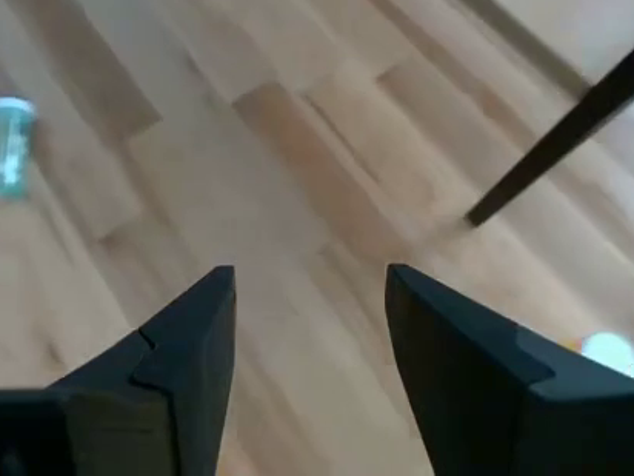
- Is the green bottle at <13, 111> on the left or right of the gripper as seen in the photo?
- left
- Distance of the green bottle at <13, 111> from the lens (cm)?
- about 33.0cm
